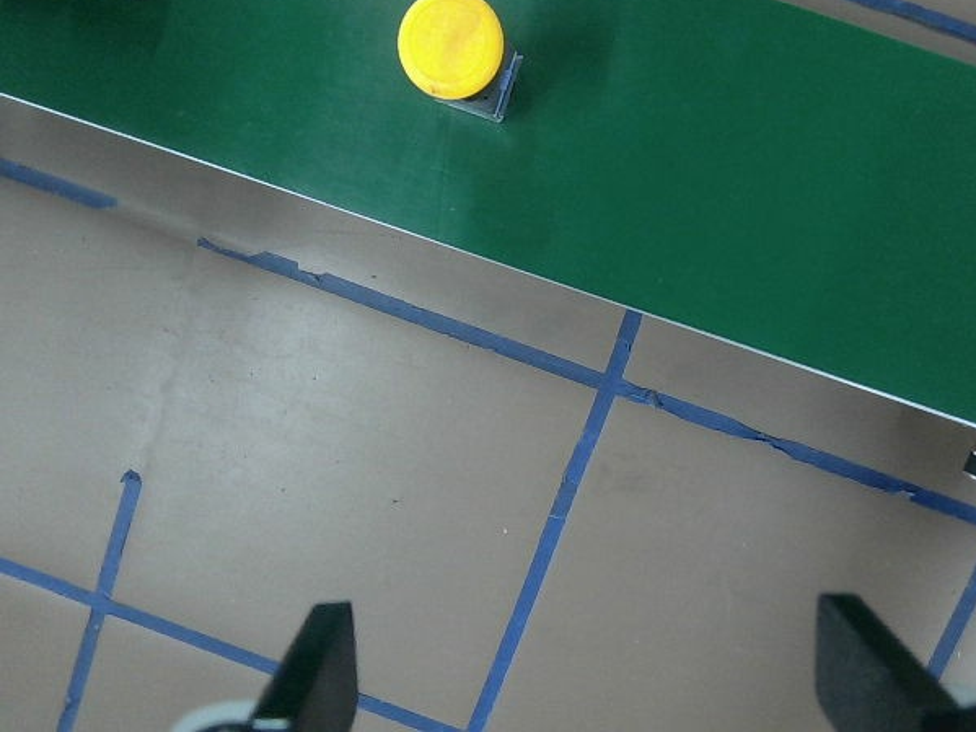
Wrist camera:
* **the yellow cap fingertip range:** 22.2 cm
